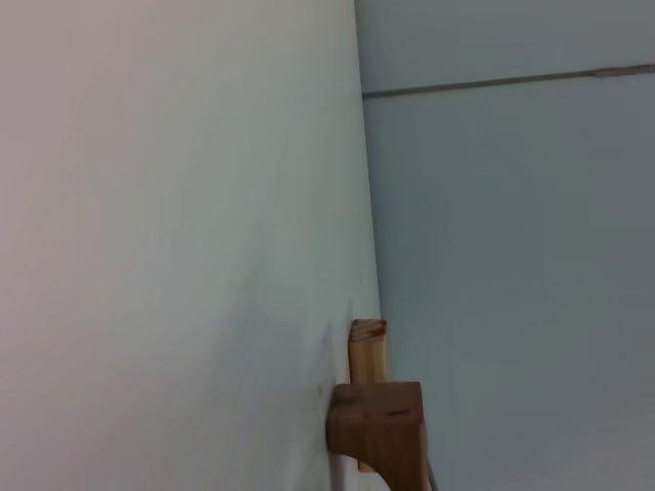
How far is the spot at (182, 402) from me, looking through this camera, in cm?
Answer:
Close to 8.0 centimetres.
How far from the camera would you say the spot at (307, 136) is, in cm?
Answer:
Somewhere near 19.5 centimetres.
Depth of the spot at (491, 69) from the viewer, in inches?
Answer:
Looks like 17.4 inches.
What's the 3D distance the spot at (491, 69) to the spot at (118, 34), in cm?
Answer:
Looks like 41.3 centimetres.
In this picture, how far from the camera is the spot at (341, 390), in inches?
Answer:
Its depth is about 8.5 inches.
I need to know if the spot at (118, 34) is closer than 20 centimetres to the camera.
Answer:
yes
